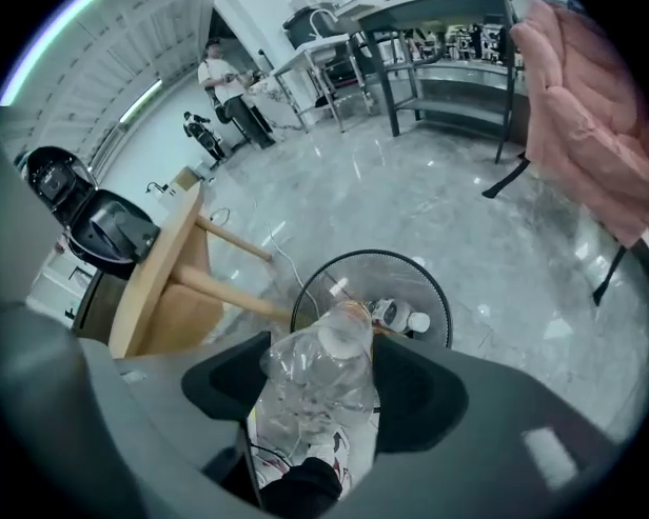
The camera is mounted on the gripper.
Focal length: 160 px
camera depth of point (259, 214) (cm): 100
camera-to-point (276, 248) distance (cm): 76
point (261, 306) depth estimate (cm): 34
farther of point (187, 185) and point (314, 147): point (187, 185)
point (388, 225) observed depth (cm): 58
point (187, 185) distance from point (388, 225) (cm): 486
